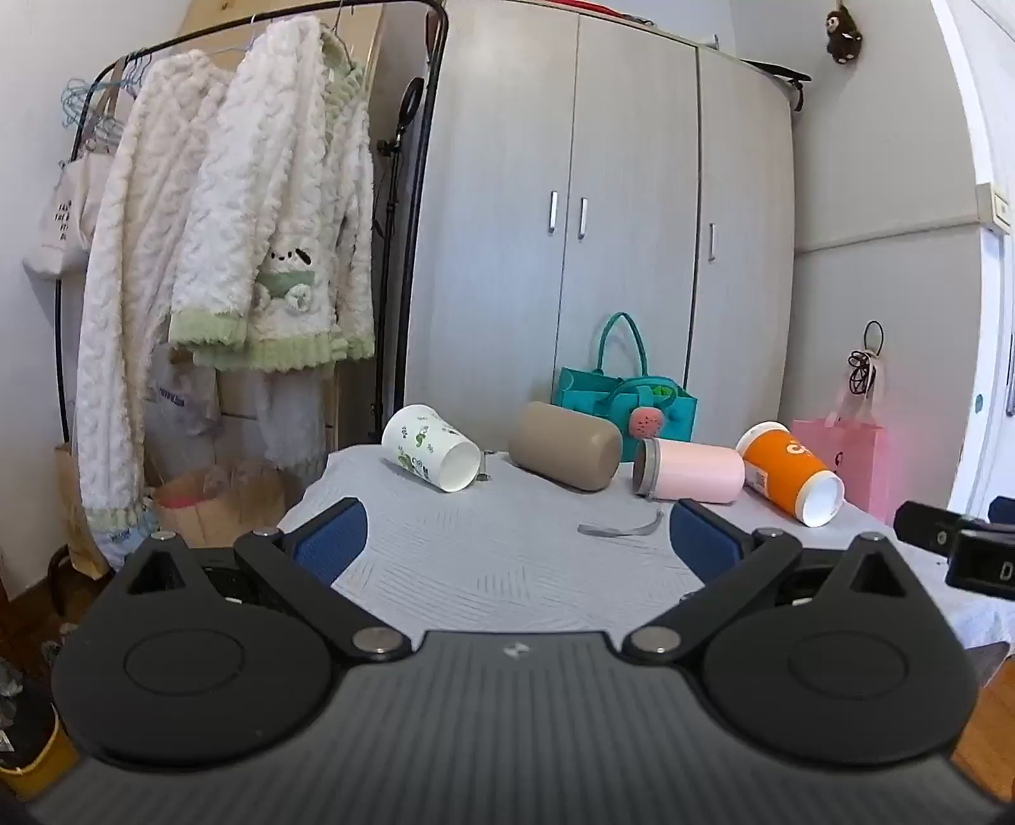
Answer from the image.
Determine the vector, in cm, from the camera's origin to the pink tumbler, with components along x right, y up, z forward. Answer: (15.6, -8.0, 44.4)
